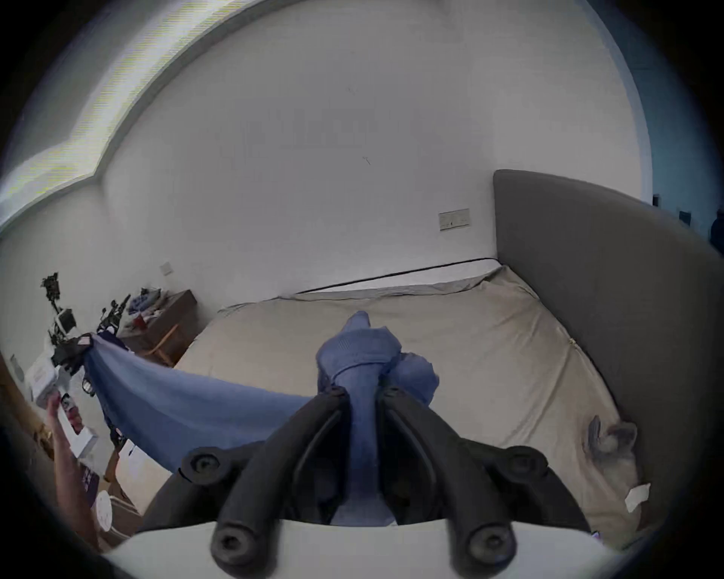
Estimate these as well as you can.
The spot at pixel (217, 340) sits 109 cm from the camera.
From the look of it, the spot at pixel (231, 181) is 100 cm from the camera.
The spot at pixel (346, 213) is farther from the camera than the spot at pixel (334, 160) by 14 cm.
The camera is separated from the spot at pixel (486, 282) by 92 cm.
Seen from the camera, the spot at pixel (376, 106) lies at a depth of 78 cm.
